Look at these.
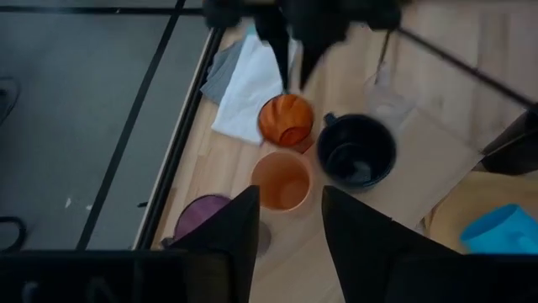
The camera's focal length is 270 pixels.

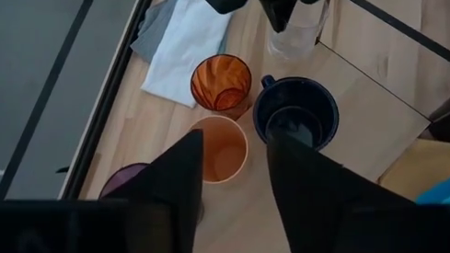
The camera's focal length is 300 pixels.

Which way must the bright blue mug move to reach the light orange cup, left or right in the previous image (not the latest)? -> left
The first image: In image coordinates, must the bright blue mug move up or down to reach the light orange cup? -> up
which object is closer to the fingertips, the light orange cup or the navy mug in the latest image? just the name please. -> light orange cup
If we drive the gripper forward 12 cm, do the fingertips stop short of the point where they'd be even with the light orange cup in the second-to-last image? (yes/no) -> Yes.
